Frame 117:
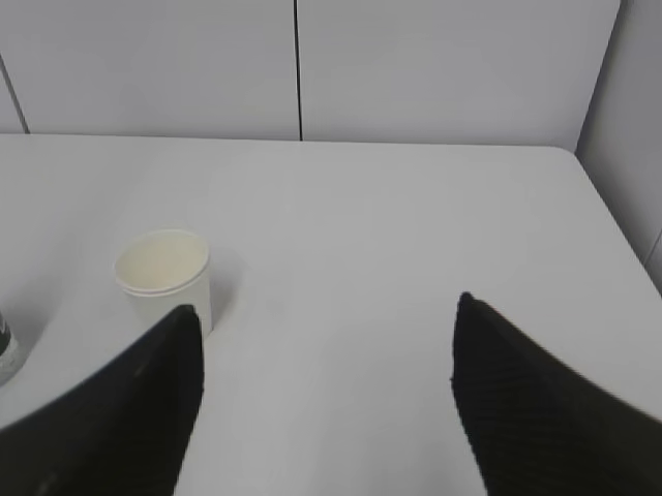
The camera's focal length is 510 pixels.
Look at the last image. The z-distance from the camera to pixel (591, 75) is sixty-seven centimetres.
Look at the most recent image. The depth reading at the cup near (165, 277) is forty-four centimetres.
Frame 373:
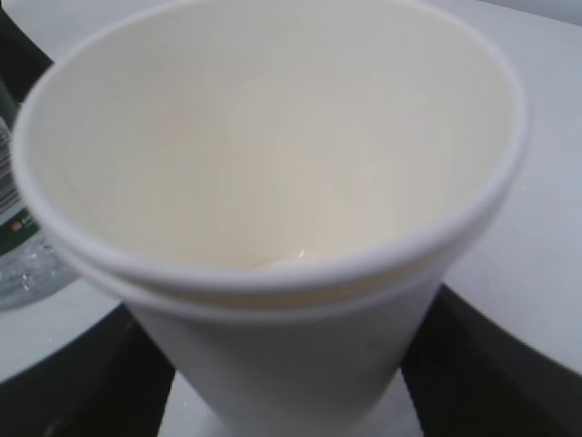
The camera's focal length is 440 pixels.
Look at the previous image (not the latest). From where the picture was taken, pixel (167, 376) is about nine centimetres away.
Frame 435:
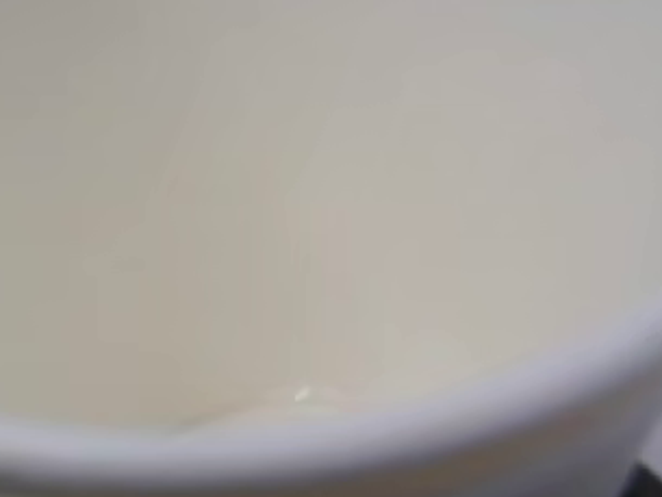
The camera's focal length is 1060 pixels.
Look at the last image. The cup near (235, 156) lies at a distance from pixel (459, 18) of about three centimetres.
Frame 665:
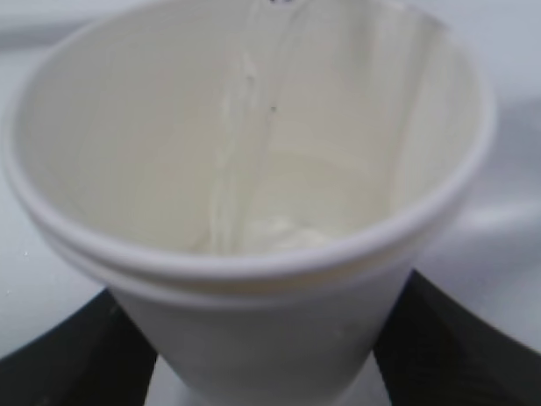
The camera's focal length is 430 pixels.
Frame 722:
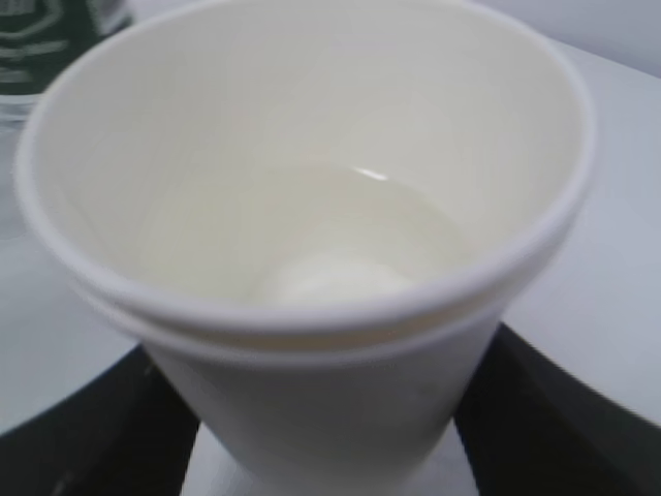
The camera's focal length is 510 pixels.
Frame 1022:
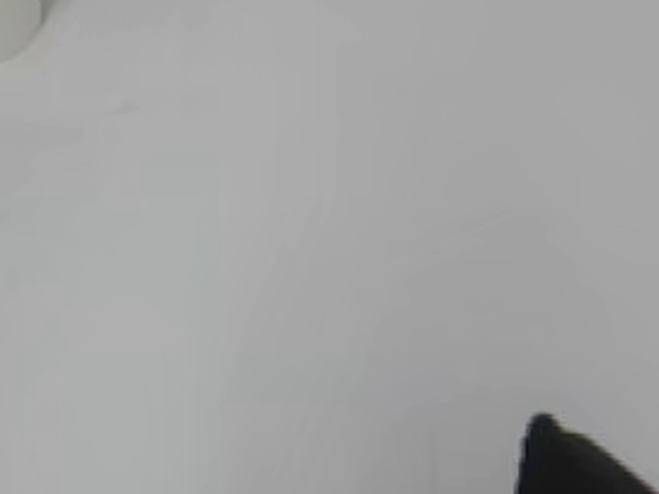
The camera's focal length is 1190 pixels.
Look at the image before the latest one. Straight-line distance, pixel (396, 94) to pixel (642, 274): sixteen centimetres.
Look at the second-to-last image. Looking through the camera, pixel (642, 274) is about twenty-one centimetres away.
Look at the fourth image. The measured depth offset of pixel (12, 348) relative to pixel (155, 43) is seven centimetres.
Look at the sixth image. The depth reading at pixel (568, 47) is forty-six centimetres.
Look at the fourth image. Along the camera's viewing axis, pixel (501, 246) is eighteen centimetres out.
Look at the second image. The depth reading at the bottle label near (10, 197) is sixteen centimetres.
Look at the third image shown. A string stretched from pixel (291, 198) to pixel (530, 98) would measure three centimetres.
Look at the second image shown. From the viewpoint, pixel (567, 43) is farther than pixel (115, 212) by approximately twenty-four centimetres.
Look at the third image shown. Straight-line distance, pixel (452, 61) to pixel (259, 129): two centimetres.
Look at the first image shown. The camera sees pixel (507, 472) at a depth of nine centimetres.
